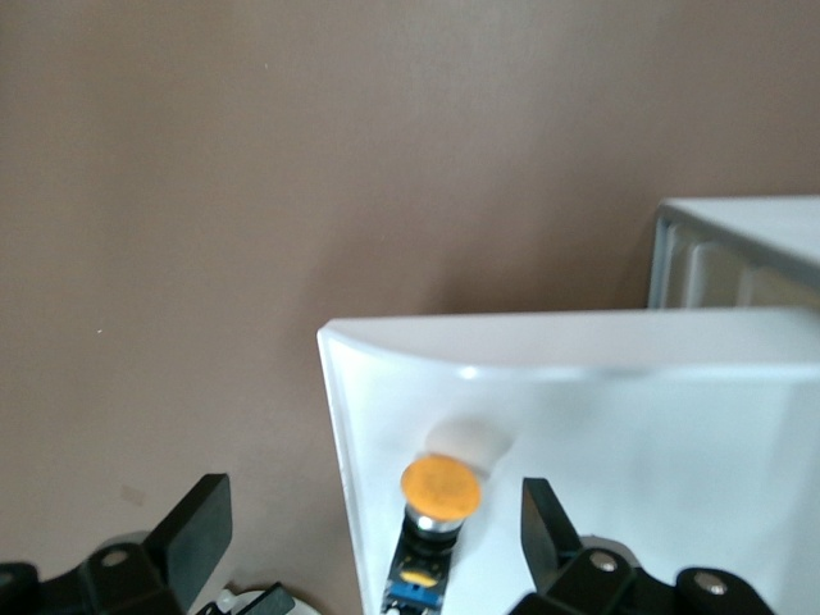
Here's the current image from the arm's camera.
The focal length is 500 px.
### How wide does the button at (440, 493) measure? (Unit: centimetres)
Approx. 3.8 centimetres.

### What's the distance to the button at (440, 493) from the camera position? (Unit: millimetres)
Approx. 236 millimetres.

